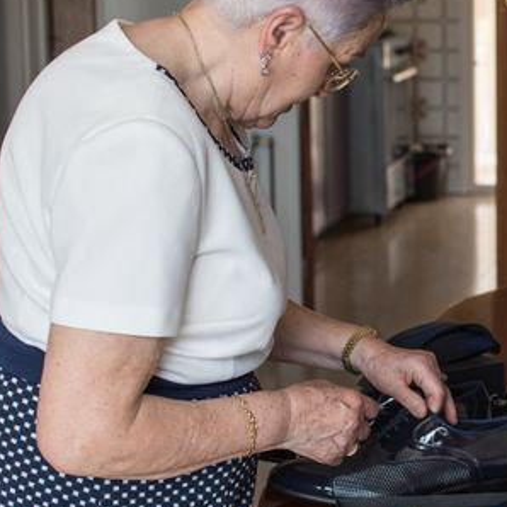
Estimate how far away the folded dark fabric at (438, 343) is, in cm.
227.0
